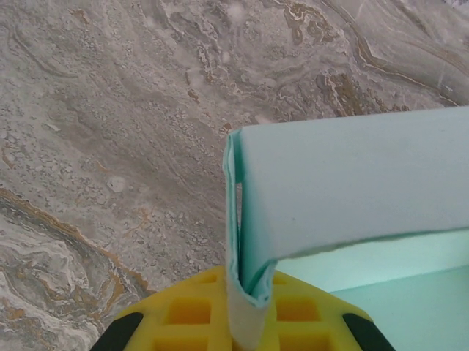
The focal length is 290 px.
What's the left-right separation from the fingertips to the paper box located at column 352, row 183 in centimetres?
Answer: right: 2.8 centimeters
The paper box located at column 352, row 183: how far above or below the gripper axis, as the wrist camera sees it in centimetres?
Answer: up: 3.8 centimeters
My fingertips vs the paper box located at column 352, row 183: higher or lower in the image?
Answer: lower
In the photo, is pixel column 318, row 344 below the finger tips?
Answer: yes
